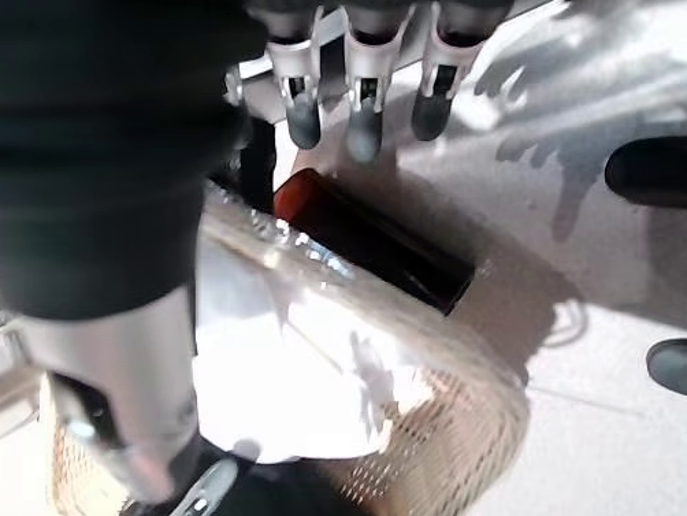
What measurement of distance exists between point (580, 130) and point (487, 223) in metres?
0.145

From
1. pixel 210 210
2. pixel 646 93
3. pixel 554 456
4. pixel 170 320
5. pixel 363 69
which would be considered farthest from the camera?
pixel 554 456

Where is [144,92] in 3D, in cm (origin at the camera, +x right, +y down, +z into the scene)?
(-2.3, -1.9, 4.9)

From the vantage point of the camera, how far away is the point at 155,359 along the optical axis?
68 mm

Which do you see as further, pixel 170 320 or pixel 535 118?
pixel 535 118

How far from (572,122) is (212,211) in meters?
0.433

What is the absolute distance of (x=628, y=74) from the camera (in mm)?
467

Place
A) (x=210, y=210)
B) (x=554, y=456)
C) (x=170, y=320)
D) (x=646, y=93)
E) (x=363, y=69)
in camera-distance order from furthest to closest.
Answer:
(x=554, y=456), (x=646, y=93), (x=210, y=210), (x=363, y=69), (x=170, y=320)

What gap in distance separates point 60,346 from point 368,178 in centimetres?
62.3

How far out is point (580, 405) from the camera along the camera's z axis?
1.869 feet

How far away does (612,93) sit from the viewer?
0.479 meters

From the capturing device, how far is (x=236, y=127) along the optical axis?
0.199 feet

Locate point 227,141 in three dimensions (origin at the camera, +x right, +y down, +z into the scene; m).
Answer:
(-0.016, -0.016, 0.060)

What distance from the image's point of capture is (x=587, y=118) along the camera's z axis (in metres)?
0.495

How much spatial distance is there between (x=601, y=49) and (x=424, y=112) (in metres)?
0.417

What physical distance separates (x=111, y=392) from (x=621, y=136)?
54.9 centimetres

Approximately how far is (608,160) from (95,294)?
544 mm

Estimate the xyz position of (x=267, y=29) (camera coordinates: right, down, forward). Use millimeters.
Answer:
(-11, -33, 62)

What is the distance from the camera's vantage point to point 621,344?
528 mm

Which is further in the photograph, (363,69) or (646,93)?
(646,93)

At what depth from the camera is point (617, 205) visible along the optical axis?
50.1 cm

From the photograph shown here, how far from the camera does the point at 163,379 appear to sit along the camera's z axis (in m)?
0.071

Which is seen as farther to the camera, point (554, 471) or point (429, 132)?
point (554, 471)
